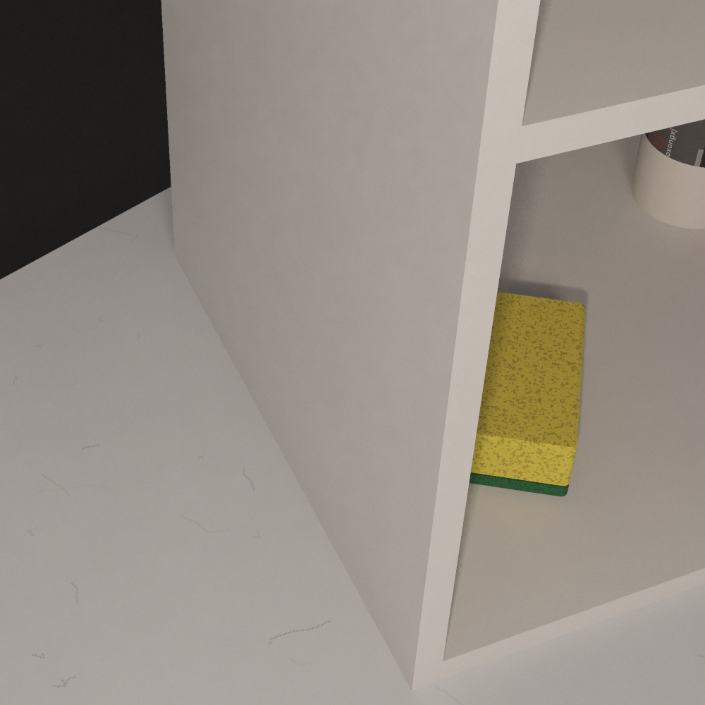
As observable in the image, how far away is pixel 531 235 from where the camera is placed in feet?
2.493

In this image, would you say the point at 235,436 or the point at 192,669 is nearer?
the point at 192,669

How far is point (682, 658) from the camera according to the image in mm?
583

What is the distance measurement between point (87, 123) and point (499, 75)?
1.814 m

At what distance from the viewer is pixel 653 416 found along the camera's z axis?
0.665 metres

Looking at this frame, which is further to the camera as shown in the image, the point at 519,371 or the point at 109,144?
the point at 109,144

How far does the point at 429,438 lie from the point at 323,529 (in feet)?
0.516

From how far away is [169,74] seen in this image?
0.671 m

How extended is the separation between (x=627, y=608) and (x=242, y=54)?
27.4 centimetres

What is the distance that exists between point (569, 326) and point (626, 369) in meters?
0.044

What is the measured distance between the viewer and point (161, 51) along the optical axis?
2.270 meters

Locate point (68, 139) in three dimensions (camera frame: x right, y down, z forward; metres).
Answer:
(-0.413, -0.309, 2.086)

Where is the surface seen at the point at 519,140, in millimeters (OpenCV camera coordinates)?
(46, -58, 393)

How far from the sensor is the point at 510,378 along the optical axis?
2.085 ft

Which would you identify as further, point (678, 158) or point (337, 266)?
point (678, 158)

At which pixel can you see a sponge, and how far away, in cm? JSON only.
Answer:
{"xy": [530, 395], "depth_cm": 62.8}

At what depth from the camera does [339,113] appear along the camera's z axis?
0.480 meters

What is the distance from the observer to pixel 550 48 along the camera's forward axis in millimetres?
421
